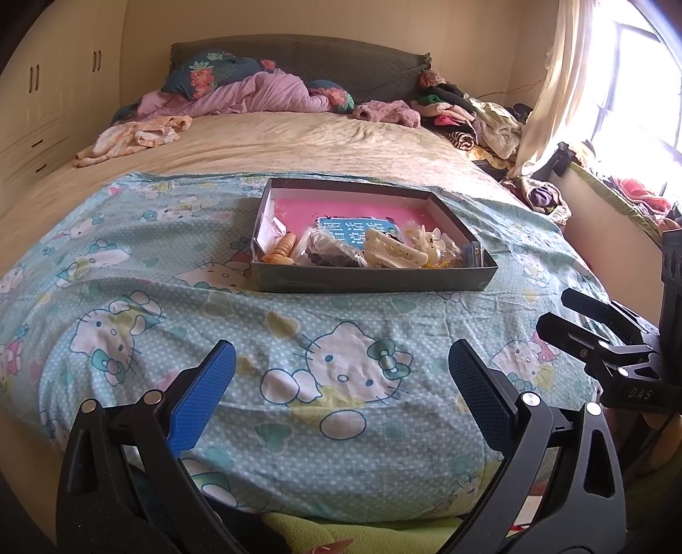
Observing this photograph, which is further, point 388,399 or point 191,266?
point 191,266

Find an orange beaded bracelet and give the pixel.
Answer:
[284, 248]

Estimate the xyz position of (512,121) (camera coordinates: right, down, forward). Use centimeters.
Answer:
(130.3, -114.1, 142.5)

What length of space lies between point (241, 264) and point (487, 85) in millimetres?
2755

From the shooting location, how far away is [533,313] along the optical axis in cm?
29.8

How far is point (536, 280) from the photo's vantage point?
354 millimetres

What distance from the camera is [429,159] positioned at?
85.6cm

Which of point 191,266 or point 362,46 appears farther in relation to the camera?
point 362,46

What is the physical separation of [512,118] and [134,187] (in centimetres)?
228.6

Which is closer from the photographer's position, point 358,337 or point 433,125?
point 358,337

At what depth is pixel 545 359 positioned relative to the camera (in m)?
0.242

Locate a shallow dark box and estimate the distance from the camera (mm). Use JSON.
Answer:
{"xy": [375, 279], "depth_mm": 271}

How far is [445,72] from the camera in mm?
1726

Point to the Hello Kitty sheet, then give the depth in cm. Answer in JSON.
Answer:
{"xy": [341, 362], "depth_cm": 22.3}

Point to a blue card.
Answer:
(358, 226)

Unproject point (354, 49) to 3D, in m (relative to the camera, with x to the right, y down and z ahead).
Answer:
(0.109, -1.731, 1.499)

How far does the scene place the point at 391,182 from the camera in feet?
1.832

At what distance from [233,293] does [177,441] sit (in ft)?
0.683

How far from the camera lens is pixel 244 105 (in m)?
1.196

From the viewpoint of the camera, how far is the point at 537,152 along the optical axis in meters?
1.287

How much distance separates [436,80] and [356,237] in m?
2.038
